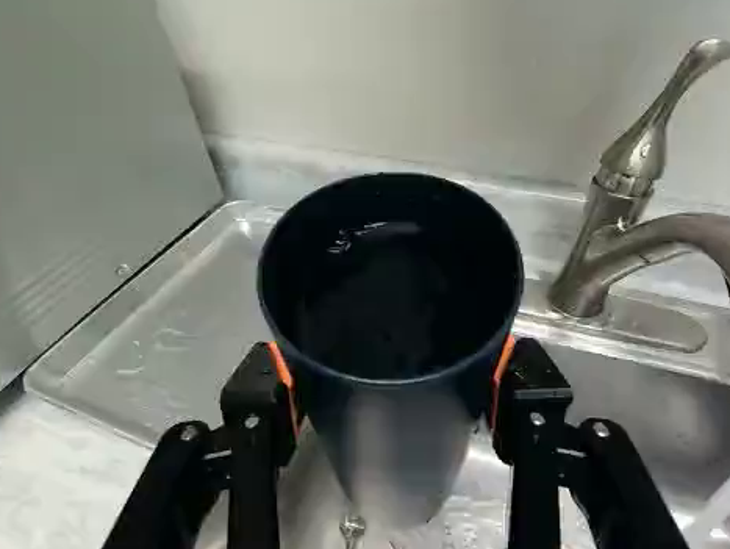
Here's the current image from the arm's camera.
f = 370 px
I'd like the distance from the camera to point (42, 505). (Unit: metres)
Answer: about 0.305 metres
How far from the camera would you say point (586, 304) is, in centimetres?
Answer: about 36.3 centimetres
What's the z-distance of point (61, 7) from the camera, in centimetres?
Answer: about 31.1 centimetres
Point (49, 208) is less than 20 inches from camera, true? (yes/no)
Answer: yes
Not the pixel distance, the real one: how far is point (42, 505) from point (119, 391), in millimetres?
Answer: about 96 millimetres
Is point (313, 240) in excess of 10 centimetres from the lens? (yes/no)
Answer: yes
